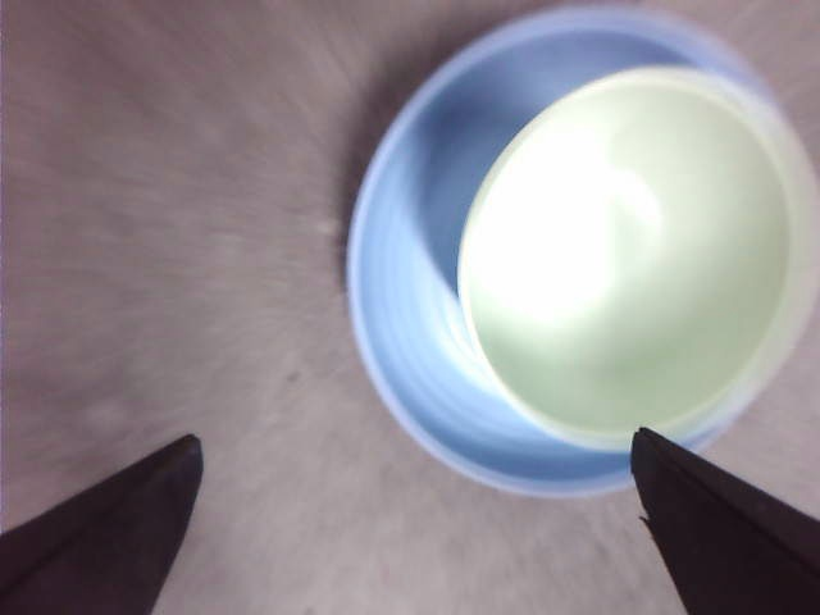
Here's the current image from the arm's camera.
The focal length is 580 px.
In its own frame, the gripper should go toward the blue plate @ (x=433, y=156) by 0.5 centimetres right and 4.5 centimetres up.
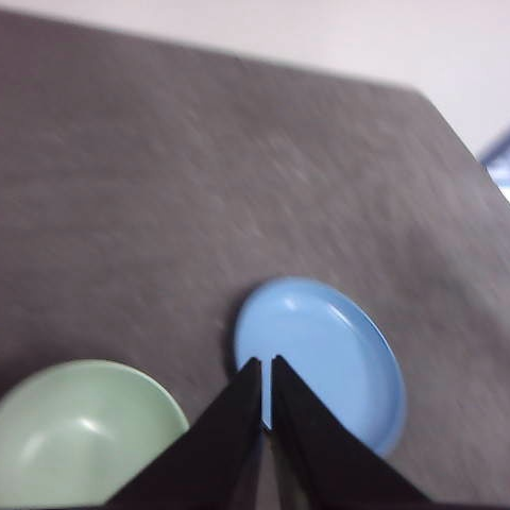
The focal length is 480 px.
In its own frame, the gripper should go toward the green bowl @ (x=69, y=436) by 15.0 centimetres left and 18.5 centimetres down.
